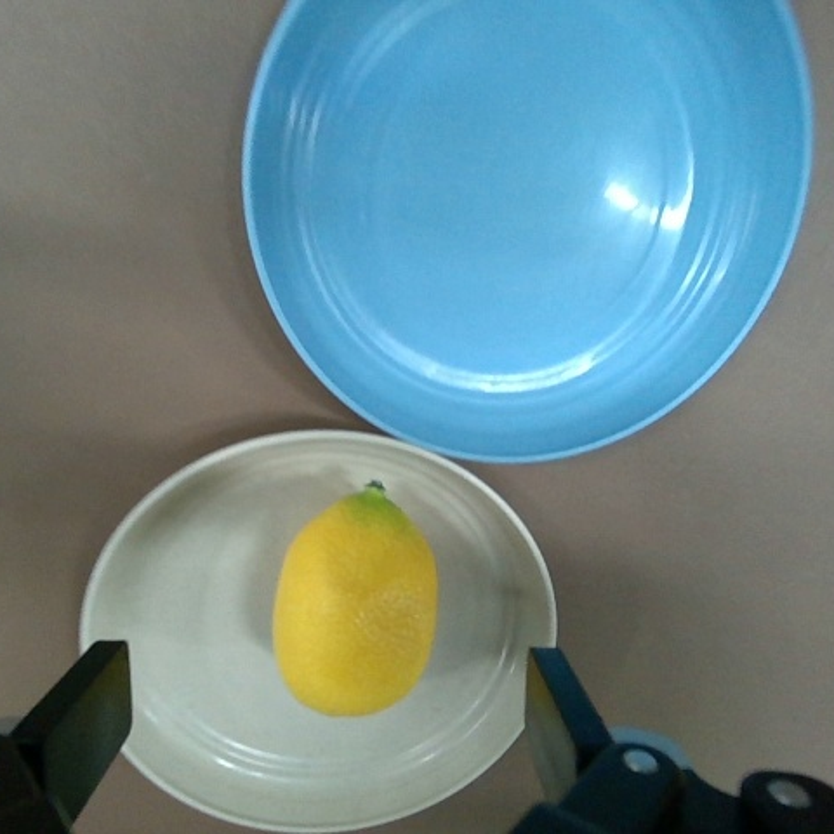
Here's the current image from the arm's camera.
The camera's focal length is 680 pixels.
Which object is closer to the gripper's fingertips, the empty blue plate located at column 530, row 211 or the yellow lemon?
the yellow lemon
In the image, is the empty blue plate located at column 530, row 211 up or down from the beige-pink plate located at column 183, row 582?
up
Give the sideways direction in the photo in which the beige-pink plate located at column 183, row 582 must be moved to align with the gripper.
right
